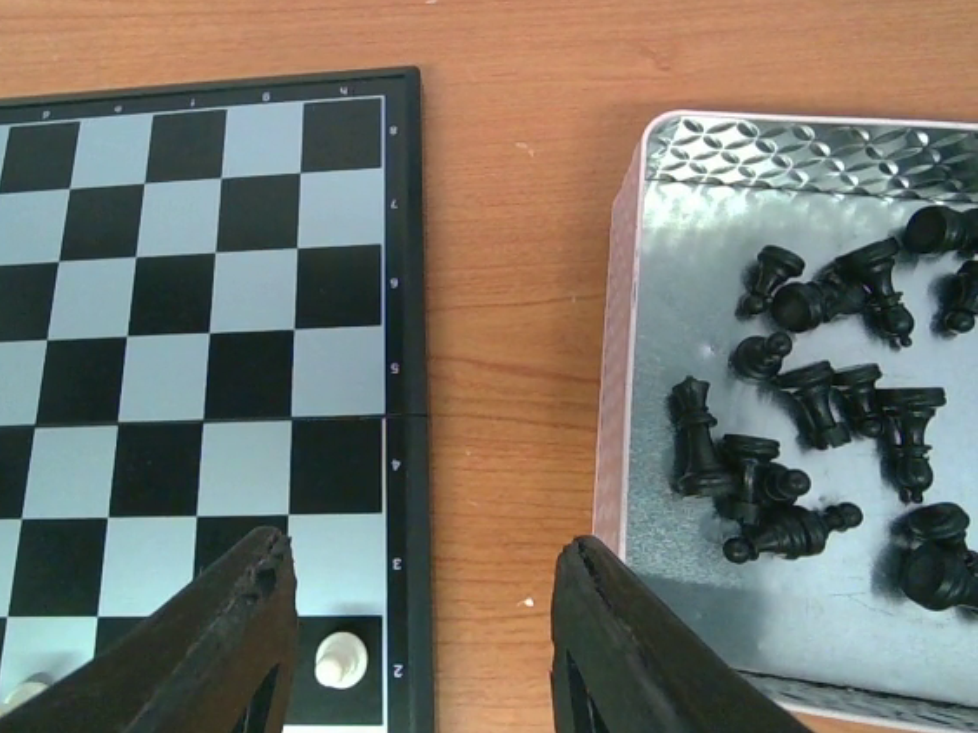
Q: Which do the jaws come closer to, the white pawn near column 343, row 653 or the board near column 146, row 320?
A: white pawn
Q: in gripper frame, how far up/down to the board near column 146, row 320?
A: 4.0 cm down
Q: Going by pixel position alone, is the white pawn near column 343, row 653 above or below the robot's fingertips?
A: below
